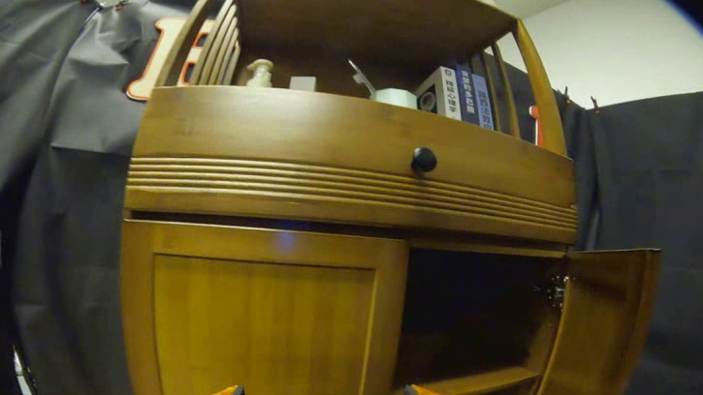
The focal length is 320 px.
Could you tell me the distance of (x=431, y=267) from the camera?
23.94 inches

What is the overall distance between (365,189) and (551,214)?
0.26m

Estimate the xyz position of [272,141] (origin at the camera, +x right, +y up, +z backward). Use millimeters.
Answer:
(-70, 59, -272)

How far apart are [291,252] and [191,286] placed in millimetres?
97

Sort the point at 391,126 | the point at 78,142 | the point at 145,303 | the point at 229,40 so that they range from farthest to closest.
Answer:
1. the point at 229,40
2. the point at 78,142
3. the point at 391,126
4. the point at 145,303

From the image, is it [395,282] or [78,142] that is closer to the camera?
[395,282]

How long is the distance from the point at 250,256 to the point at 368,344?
14.9 cm

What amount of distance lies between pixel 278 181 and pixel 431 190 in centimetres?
14.8

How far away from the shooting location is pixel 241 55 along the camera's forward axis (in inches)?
27.75

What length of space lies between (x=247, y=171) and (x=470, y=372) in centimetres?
43.6

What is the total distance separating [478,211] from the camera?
31.6cm

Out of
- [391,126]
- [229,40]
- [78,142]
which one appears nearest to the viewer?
[391,126]

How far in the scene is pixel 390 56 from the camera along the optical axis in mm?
752

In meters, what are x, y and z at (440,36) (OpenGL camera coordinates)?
(0.222, 0.458, -0.647)

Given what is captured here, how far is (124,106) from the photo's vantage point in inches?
21.80

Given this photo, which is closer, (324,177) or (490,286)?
(324,177)

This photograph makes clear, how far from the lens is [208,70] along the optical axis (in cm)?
49.4

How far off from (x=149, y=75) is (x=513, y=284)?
938 millimetres

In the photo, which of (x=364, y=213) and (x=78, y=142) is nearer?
(x=364, y=213)

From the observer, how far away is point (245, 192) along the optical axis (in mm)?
257

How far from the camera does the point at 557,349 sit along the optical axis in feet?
1.08

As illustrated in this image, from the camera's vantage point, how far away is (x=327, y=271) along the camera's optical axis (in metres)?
0.27

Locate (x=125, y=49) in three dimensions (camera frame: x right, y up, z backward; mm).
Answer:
(-576, 494, -582)
